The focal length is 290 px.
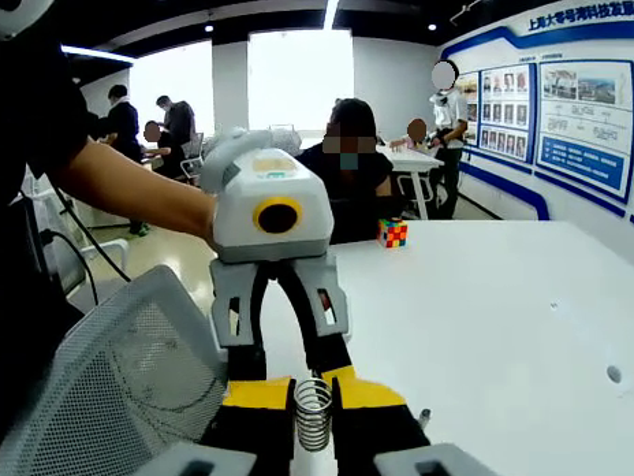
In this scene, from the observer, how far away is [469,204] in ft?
12.149

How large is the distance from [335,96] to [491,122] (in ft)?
8.202

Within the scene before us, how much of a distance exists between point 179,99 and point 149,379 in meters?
5.196

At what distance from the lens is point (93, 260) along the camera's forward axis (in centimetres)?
217.9

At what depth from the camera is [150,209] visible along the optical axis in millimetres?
259

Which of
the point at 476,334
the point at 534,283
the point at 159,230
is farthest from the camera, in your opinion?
the point at 159,230

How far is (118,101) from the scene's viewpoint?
7.744ft

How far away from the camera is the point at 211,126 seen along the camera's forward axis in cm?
443.0

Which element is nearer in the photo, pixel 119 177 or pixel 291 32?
pixel 119 177

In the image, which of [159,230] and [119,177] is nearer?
[119,177]

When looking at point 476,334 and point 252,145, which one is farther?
point 476,334

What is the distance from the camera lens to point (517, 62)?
2.129 m

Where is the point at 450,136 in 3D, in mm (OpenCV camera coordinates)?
(1215, -933, 2322)

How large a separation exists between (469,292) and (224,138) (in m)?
0.512

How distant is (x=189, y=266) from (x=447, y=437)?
2364 mm

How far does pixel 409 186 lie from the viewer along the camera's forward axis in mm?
2368

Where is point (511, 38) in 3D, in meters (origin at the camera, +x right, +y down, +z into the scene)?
(2.165, -2.223, 2.070)

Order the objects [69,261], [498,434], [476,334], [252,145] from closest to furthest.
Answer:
1. [252,145]
2. [498,434]
3. [476,334]
4. [69,261]

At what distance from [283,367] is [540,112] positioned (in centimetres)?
311.2

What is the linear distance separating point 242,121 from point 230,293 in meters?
4.838

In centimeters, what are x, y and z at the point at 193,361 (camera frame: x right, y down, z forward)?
(-16.3, 16.3, 33.1)

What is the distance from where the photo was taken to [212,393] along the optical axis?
0.327 m

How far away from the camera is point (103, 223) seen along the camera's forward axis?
10.491 ft
